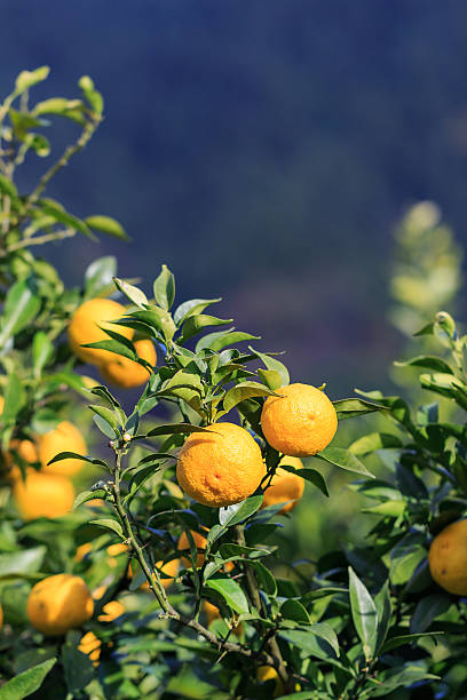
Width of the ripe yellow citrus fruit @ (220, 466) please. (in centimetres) 6.4
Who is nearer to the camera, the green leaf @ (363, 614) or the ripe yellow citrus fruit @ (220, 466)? ripe yellow citrus fruit
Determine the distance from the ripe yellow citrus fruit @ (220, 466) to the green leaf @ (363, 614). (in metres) 0.229
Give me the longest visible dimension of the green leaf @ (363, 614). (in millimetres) 79
